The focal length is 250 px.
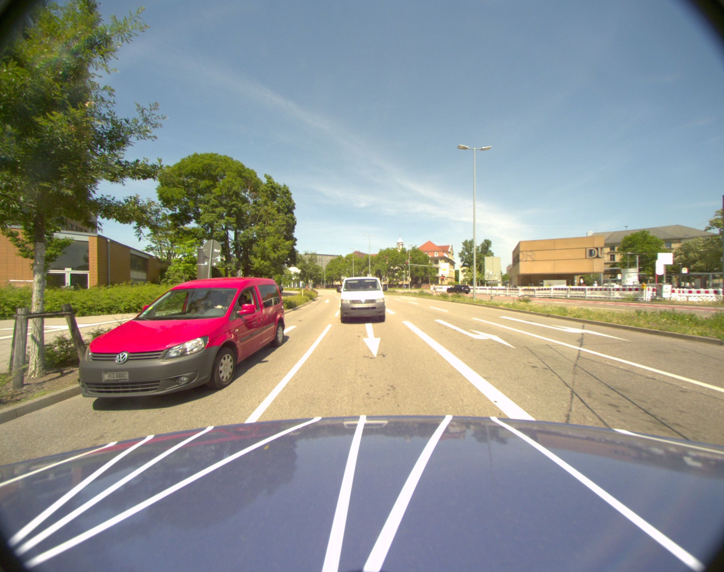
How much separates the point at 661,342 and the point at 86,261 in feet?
116

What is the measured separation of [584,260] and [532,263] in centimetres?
569

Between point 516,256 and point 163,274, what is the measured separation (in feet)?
173

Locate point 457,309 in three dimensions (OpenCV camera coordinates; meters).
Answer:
(6.11, 1.30, 16.51)

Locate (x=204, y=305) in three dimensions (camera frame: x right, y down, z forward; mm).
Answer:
(-3338, 349, 5354)

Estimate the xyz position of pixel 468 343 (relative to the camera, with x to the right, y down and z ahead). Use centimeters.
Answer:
(295, 152, 712)

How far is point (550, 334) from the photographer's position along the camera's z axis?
8.02 m

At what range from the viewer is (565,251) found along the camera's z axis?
33911mm

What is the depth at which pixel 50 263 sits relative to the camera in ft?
42.3

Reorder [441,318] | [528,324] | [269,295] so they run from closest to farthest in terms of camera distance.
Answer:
[269,295] → [528,324] → [441,318]

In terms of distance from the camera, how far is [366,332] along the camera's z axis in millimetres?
8996

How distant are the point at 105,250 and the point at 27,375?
21033 mm

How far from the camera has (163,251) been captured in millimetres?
59259

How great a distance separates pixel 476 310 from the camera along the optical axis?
49.9 feet

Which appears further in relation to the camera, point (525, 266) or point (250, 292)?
point (525, 266)

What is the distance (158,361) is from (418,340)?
20.0 ft

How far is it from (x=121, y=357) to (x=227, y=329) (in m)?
1.33

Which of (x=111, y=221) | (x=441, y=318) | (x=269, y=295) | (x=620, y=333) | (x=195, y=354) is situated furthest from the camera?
(x=441, y=318)

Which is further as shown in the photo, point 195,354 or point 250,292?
point 250,292

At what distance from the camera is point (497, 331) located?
867 cm

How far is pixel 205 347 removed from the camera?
367 cm

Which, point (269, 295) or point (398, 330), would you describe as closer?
point (269, 295)

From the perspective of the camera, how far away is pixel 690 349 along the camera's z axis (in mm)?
5829
